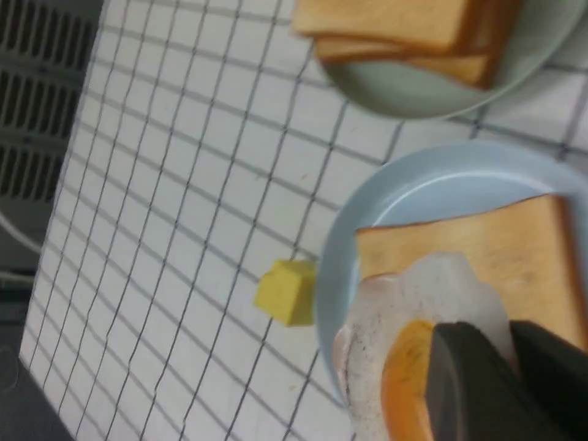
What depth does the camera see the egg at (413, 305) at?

152 millimetres

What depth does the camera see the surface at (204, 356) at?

459 millimetres

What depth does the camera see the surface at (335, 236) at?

350 millimetres

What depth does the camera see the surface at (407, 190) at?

337 millimetres

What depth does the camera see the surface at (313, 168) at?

399 millimetres

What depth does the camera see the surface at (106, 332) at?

572 millimetres

